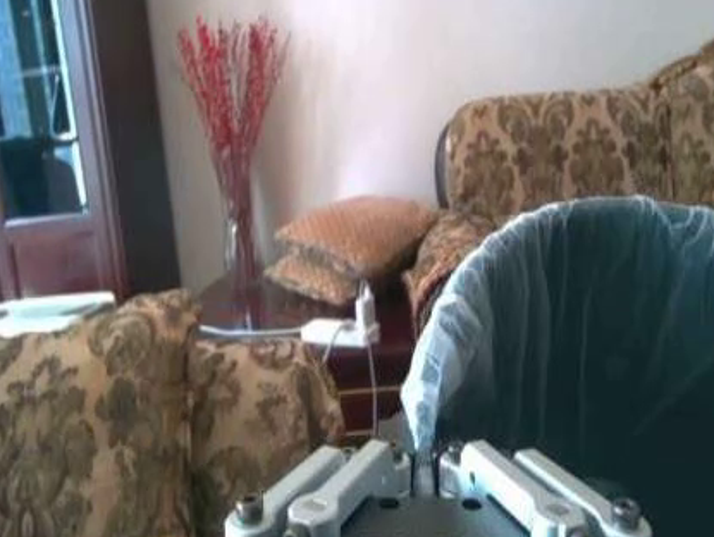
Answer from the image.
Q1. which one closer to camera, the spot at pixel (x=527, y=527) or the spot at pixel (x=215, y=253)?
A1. the spot at pixel (x=527, y=527)

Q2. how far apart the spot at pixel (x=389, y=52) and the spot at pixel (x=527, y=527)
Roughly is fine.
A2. approx. 2.1m

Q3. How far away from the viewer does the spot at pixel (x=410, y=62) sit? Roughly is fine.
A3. approx. 2.1m

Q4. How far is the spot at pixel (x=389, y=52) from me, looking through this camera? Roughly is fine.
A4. approx. 2.1m

